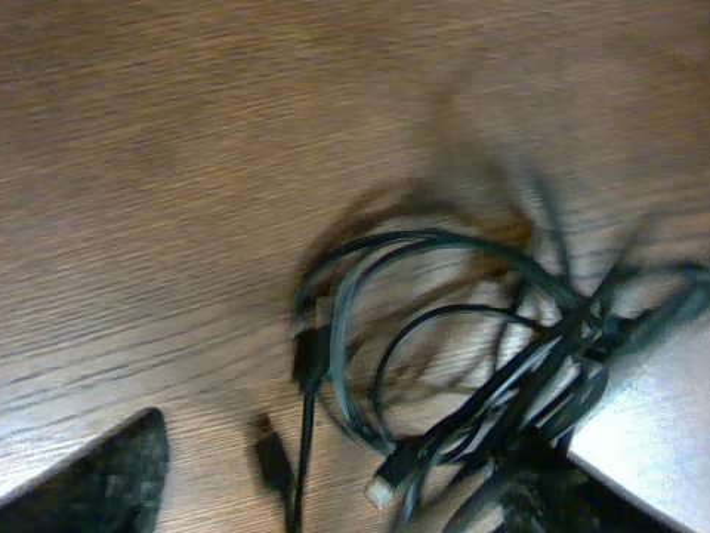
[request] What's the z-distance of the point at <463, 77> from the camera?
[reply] Roughly 15.9 centimeters
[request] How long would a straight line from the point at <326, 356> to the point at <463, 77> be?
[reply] Roughly 11.1 centimeters
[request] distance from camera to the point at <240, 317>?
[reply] Roughly 17.4 centimeters
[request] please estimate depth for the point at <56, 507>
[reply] Roughly 5.8 centimeters
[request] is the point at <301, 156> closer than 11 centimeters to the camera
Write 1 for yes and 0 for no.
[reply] 0
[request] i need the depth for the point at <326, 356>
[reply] Roughly 18.5 centimeters
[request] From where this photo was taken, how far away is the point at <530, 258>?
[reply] Roughly 18.6 centimeters
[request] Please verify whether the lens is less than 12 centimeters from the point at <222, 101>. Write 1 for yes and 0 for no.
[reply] 0
